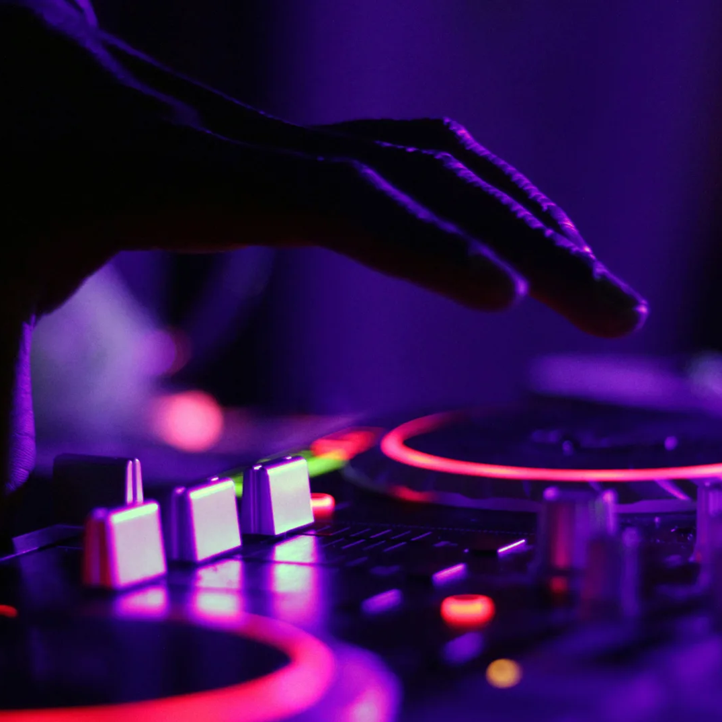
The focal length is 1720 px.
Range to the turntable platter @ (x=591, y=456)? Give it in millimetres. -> 500
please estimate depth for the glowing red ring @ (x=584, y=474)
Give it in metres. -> 0.478
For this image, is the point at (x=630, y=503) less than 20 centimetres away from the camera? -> Nope.
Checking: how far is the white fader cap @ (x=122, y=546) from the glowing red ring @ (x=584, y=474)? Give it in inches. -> 5.8
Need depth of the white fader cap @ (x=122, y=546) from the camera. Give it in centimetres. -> 38.9
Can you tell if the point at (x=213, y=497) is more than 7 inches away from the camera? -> Yep.
